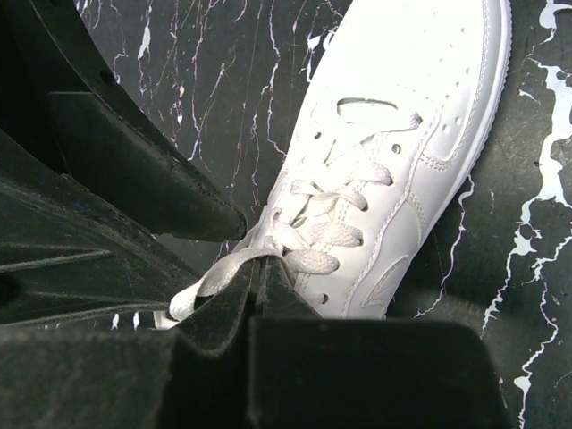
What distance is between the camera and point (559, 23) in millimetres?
180

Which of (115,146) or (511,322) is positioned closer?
(115,146)

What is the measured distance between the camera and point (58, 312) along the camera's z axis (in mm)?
132

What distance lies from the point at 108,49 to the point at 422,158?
1.120 ft

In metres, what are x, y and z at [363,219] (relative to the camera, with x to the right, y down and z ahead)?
(0.029, 0.002, 0.147)

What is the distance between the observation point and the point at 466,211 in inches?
8.08

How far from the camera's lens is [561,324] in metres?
0.184

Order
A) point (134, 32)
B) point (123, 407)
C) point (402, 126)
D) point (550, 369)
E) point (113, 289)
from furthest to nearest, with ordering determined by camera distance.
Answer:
point (134, 32) > point (550, 369) > point (402, 126) > point (113, 289) > point (123, 407)

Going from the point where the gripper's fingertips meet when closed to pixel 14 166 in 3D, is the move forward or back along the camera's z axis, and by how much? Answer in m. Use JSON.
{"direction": "back", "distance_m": 0.043}

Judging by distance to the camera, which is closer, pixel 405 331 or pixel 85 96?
pixel 405 331

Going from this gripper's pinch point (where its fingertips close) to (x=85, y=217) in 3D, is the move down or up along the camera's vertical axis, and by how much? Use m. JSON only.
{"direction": "up", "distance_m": 0.018}

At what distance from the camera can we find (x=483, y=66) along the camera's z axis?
0.517 feet

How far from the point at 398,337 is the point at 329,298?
115mm

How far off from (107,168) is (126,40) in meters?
0.259

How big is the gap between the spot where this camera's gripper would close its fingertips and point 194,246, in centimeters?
18.1

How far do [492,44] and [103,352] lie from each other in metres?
0.182

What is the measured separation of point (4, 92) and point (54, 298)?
7.3 cm

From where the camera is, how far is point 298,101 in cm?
25.8

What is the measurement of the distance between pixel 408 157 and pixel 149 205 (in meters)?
0.106

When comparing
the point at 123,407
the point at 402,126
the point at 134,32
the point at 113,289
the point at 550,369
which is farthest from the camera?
the point at 134,32

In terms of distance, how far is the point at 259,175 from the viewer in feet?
0.913

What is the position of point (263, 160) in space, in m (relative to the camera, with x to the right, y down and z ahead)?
(-0.016, -0.038, 0.276)

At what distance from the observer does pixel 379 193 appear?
14.9cm

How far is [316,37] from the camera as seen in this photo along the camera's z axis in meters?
0.248

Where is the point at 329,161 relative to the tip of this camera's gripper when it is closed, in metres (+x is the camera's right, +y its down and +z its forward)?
(0.028, -0.041, 0.013)

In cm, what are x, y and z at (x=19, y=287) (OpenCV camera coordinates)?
(-9.5, 2.6, 13.6)

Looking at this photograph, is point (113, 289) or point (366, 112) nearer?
point (113, 289)
